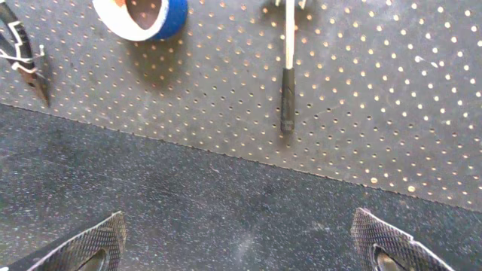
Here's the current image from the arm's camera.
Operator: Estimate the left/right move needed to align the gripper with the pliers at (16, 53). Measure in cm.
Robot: 31.7 cm left.
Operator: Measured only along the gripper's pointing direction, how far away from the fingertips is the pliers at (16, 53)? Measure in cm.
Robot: 27.8 cm.
